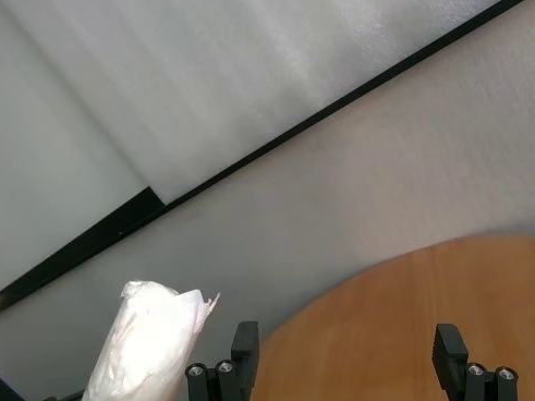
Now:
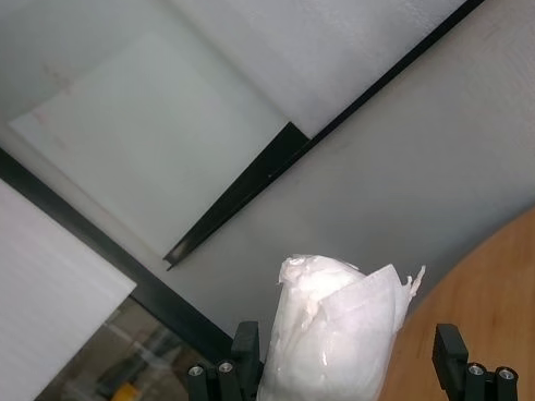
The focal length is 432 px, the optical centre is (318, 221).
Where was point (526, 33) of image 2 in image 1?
[340, 154]
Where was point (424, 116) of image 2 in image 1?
[265, 200]
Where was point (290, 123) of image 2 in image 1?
[149, 188]
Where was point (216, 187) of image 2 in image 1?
[57, 238]
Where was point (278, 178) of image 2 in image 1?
[128, 236]
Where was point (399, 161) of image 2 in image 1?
[242, 235]
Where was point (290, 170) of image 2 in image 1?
[141, 230]
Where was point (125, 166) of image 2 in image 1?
out of view
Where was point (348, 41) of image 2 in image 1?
[209, 131]
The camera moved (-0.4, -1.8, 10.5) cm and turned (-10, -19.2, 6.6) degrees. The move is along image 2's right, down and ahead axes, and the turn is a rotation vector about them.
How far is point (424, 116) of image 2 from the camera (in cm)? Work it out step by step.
Same point in image 1: (265, 200)
Lens distortion: small
With the camera's turn undone = (265, 200) rotated by (10, 19.2, -6.6) degrees = (405, 119)
Shift in x = 405 - 424 = -19 px
Pixels from centre = 405 - 318 = 87 px
Depth = (focal length * move right - pixels from centre * move ahead) / shift = (432 * (-0.4) - 87 * 10.5) / (-19) = (-172.8 - 913.5) / (-19) = -1086.3 / (-19) = 57.2 cm
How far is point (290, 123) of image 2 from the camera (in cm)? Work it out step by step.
Same point in image 1: (149, 188)
Lens distortion: small
With the camera's turn undone = (149, 188) rotated by (10, 19.2, -6.6) degrees = (293, 126)
Shift in x = 293 - 290 = 3 px, too small to triangulate
Depth ~ 72.3 cm
